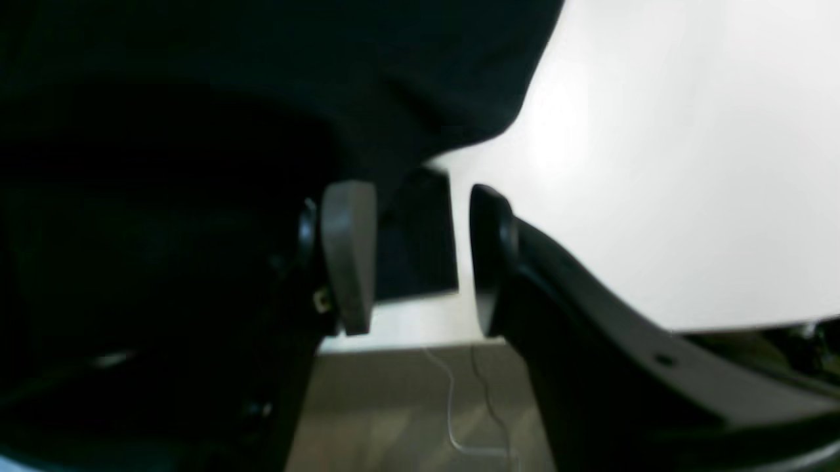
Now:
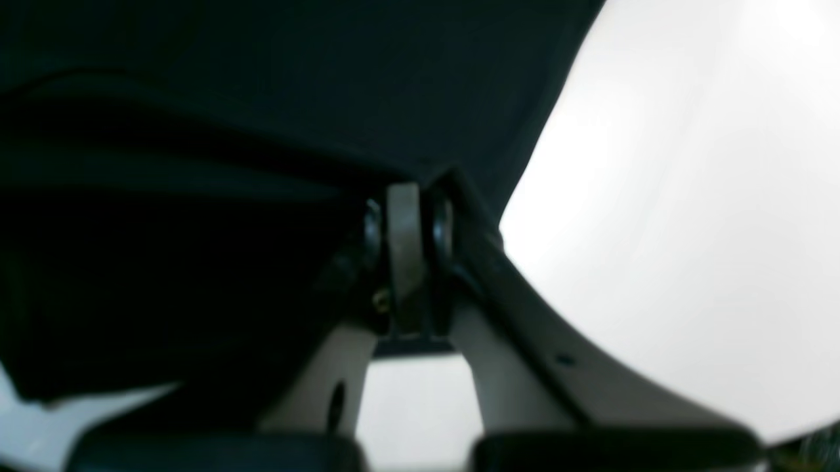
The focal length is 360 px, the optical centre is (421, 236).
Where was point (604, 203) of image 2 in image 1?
[655, 47]
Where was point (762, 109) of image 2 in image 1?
out of view
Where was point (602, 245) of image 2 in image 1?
[654, 98]
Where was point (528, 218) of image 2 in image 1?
[567, 66]
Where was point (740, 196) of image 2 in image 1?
[813, 38]
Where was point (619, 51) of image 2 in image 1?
out of view
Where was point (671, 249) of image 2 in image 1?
[734, 102]
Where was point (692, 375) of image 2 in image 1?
[755, 247]
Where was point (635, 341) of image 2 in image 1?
[692, 210]
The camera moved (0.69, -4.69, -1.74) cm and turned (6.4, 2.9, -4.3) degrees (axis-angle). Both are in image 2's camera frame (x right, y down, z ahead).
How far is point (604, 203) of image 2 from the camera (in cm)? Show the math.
In image 1: (655, 47)
Lens distortion: small
With the camera's turn undone = (655, 47) rotated by (-6.4, -2.9, 4.3) degrees = (631, 116)
Disparity in y = 116 - 203 = -87 px
Pixels from centre = 116 - 236 = -120 px
Depth = (focal length × move down - pixels from centre × move ahead) / disparity = (360 × (-4.69) - (-120) × (-1.74)) / (-87) = (-1688.4 - 208.8) / (-87) = -1897.2 / (-87) = 21.8 cm
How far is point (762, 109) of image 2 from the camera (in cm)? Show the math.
In image 1: out of view, so can't triangulate
Depth ≈ 24.7 cm
